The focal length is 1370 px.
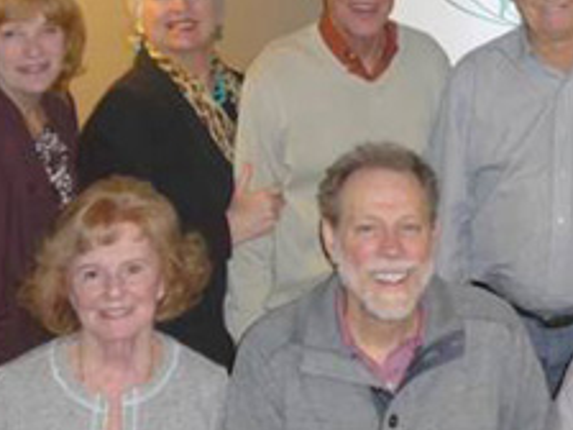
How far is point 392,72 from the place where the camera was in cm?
305

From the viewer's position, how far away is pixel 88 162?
292cm

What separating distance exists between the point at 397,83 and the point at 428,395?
1.02m

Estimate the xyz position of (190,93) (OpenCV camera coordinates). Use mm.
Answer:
(-205, -265, 3031)

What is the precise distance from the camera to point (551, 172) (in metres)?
2.87

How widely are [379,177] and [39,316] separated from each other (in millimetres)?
640

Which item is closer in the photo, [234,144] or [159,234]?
[159,234]

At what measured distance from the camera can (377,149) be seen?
2.26 metres

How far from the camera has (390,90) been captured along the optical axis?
3.03m

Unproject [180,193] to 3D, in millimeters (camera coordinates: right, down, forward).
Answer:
(-219, -46, 2932)

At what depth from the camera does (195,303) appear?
8.78ft

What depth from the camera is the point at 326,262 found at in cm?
296

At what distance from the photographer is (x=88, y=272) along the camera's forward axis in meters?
2.28

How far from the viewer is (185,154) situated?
2.96m

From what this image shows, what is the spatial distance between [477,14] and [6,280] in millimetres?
1507

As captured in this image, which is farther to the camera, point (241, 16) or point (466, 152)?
point (241, 16)

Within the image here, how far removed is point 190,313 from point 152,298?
0.60 metres

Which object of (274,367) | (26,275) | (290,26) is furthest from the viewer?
(290,26)

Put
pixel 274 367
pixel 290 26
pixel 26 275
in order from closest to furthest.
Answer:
pixel 274 367 < pixel 26 275 < pixel 290 26

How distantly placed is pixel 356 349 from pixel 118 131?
0.88 m

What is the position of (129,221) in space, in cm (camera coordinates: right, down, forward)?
(-25, 1, 231)

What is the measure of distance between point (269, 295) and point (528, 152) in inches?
25.4

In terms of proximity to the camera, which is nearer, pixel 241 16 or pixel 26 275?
pixel 26 275
